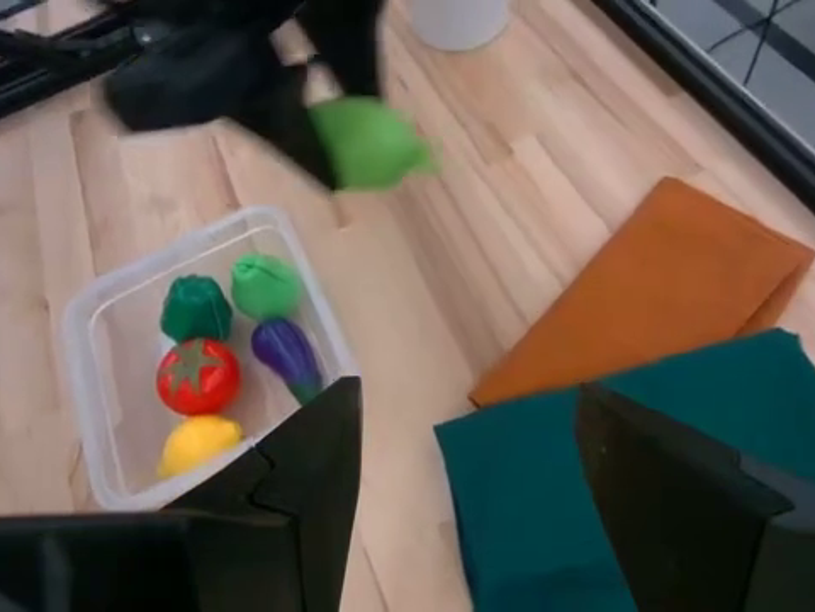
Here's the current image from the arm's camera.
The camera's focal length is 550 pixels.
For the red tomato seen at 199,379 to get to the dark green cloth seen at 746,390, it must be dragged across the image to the right.
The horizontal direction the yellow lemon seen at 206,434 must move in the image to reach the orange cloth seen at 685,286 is right.
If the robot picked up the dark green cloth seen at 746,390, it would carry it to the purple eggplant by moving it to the left in the frame.
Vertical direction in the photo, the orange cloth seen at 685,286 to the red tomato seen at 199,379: down.
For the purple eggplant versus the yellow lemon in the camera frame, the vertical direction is up.
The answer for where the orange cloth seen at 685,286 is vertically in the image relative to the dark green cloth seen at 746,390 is up.
